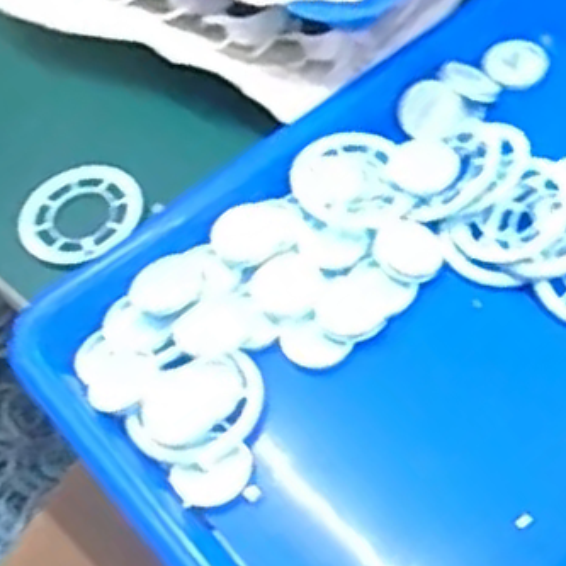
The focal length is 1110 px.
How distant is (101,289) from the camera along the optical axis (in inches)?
19.97

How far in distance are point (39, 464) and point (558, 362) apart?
0.61 m

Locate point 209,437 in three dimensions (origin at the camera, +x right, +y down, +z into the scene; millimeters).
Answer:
(-29, 64, 469)

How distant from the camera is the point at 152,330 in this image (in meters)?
0.49

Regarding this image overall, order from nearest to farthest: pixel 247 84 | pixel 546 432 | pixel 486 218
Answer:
pixel 546 432
pixel 486 218
pixel 247 84

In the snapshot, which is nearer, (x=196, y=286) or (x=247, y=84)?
(x=196, y=286)

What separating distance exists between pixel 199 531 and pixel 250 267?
12.0 cm

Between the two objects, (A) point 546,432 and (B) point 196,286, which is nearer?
(A) point 546,432

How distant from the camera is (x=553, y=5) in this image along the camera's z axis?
1.835ft

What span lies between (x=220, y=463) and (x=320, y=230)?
4.51 inches

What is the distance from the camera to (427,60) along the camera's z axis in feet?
1.80

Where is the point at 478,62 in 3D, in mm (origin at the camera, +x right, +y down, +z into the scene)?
(100, -114, 559)

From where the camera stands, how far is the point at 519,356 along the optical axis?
468 mm

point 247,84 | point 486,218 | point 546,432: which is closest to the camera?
point 546,432

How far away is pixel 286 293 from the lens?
495 mm

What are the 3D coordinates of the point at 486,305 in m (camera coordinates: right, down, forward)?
(0.090, 0.010, 0.483)

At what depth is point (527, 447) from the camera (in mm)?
447

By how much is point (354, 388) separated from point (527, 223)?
0.11 m

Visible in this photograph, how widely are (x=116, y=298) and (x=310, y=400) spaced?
102 mm

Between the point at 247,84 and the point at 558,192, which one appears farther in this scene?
the point at 247,84

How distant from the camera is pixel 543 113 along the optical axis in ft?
1.80

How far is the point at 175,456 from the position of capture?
0.47 m

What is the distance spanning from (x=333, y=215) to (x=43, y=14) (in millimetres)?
212
